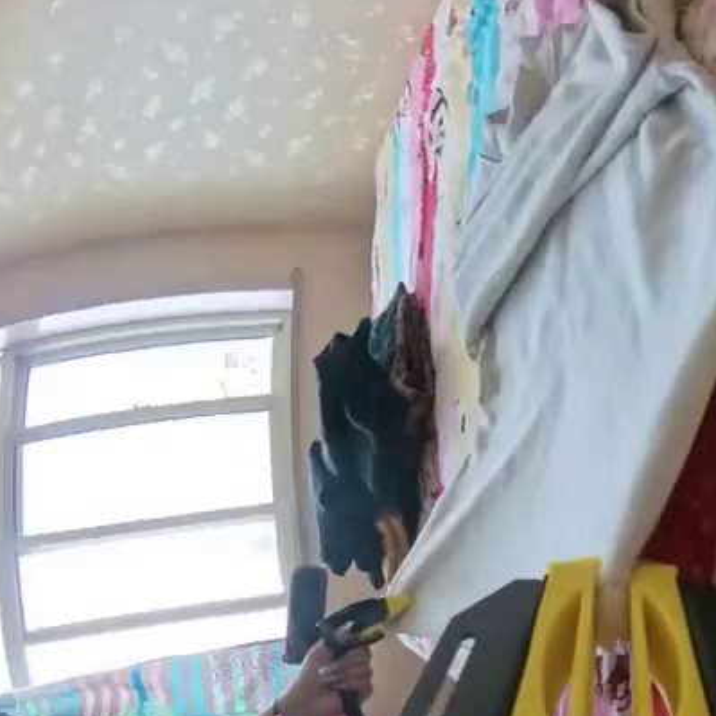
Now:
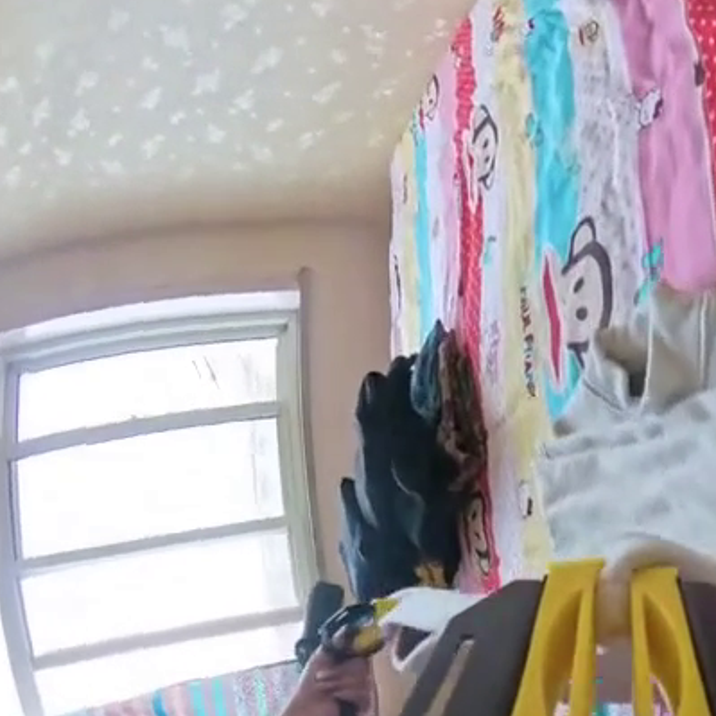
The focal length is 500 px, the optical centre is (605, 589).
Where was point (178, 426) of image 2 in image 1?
[175, 418]
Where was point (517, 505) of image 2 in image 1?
[455, 427]
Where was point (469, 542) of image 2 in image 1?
[425, 488]
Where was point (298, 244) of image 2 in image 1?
[291, 248]
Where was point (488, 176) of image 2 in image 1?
[442, 146]
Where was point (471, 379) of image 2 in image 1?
[424, 326]
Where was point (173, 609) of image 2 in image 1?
[162, 594]
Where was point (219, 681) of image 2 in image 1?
[198, 657]
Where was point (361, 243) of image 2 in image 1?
[350, 245]
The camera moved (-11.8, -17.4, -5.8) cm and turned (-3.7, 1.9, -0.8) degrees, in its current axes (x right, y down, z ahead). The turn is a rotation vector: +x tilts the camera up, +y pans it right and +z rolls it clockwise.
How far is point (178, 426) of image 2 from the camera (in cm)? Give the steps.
In image 1: (175, 418)
Lens distortion: too large to triangulate
Depth ≈ 145.0 cm
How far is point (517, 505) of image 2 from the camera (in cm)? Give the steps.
In image 1: (455, 427)
Lens distortion: too large to triangulate
Depth ≈ 77.5 cm
